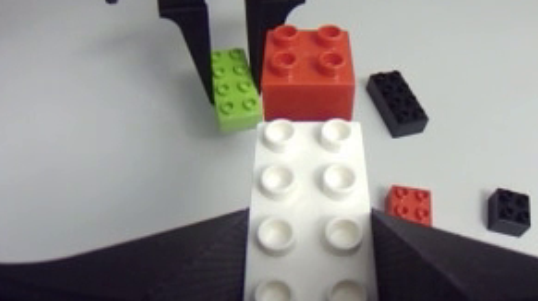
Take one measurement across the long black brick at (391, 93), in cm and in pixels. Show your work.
Actual span ≈ 6.5 cm
Edges: (379, 72), (414, 134)
Span in the image = √((414 − 379)² + (134 − 72)²) = 71 px
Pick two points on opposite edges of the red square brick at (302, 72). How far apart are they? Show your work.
Actual span ≈ 3.3 cm
Edges: (263, 72), (354, 72)
Span in the image = 354 − 263 = 91 px
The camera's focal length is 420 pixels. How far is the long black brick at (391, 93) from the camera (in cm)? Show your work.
Distance from the camera = focal length × actual span / span in the image = 420 × 6.5 / 71 = 38.5 cm
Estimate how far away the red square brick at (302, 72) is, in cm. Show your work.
Distance from the camera = focal length × actual span / span in the image = 420 × 3.3 / 91 = 15.2 cm
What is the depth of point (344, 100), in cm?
15.0
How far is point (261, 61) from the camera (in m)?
0.29
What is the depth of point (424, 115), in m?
0.36
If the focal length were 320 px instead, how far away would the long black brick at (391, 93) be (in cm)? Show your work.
Distance from the camera = focal length × actual span / span in the image = 320 × 6.5 / 71 = 29.3 cm
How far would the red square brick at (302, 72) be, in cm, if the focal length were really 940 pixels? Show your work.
Distance from the camera = focal length × actual span / span in the image = 940 × 3.3 / 91 = 34.1 cm
